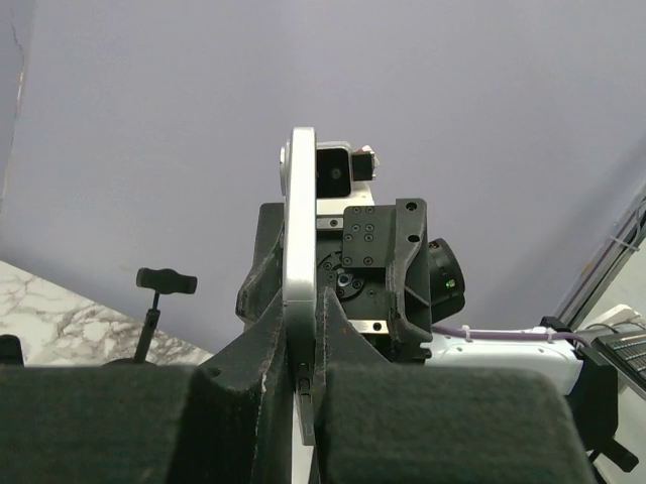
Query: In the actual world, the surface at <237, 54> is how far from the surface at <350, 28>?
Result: 18.5 centimeters
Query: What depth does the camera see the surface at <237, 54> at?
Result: 63.4 centimeters
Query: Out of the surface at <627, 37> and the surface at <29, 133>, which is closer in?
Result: the surface at <627, 37>
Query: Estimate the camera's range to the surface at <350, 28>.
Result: 60.6 centimeters
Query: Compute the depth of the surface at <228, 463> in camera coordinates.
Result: 5.2 centimeters
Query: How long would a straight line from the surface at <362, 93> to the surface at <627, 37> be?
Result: 39.1 centimeters
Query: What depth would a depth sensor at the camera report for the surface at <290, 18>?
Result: 61.0 centimeters
